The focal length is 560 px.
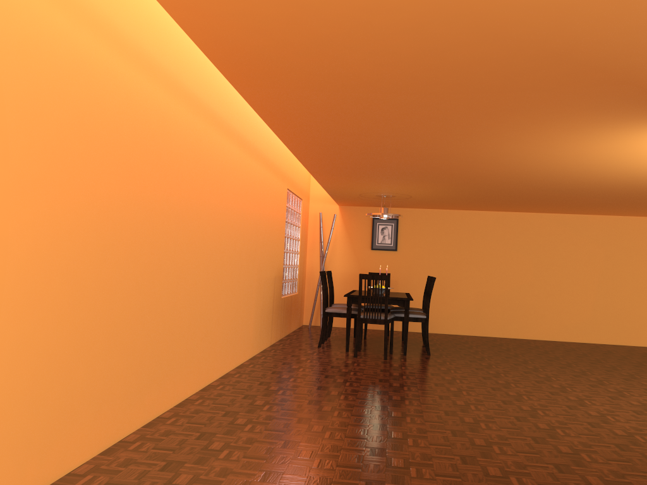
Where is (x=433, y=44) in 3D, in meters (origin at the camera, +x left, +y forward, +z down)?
(-0.41, 2.10, -0.74)

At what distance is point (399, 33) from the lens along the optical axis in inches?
79.2

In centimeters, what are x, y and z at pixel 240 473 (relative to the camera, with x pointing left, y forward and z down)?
(34, 230, 95)

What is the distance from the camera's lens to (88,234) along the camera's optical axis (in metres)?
2.28

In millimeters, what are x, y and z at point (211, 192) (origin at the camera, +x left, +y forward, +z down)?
(752, 3759, -337)

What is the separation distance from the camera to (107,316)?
2460 mm

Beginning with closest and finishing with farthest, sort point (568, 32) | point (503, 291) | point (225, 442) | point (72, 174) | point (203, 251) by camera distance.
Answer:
point (568, 32) → point (72, 174) → point (225, 442) → point (203, 251) → point (503, 291)

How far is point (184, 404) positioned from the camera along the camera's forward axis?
10.9ft

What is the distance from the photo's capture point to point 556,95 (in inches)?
103

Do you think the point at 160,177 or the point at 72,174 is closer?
the point at 72,174

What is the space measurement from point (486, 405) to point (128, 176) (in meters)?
2.63

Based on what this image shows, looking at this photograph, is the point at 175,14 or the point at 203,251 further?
the point at 203,251

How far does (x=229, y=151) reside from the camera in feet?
13.5

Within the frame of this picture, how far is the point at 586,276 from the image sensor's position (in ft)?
24.6

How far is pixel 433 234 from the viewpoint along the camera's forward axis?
777cm

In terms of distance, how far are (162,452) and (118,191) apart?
1180 mm

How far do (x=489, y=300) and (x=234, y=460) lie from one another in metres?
5.83

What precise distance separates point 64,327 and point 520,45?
201 centimetres

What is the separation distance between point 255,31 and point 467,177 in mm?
3331

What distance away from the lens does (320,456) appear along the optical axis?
255 cm

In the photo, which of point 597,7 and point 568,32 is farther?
point 568,32

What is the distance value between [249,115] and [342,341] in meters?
2.95

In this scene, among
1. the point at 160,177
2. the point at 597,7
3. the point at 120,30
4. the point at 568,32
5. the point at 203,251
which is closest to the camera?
the point at 597,7
